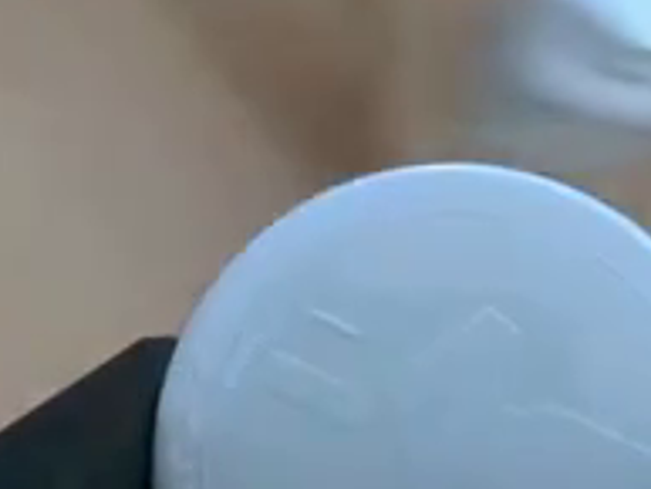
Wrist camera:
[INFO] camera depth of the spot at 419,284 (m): 0.088
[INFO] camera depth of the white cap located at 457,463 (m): 0.086
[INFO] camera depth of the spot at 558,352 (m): 0.087
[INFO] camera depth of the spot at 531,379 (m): 0.087
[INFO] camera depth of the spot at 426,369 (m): 0.087
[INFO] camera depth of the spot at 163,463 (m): 0.089
